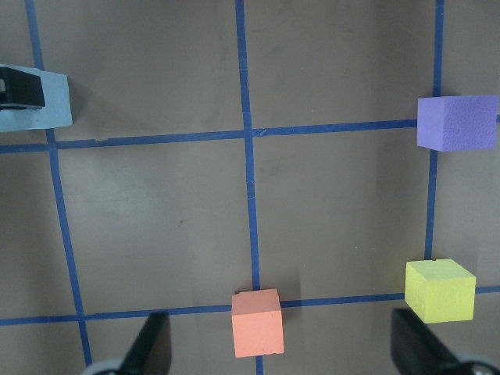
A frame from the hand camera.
Measure the gap from the fingertips to the block at 440,289. Round it. Say it as you would aloud.
=> Thirty-six centimetres
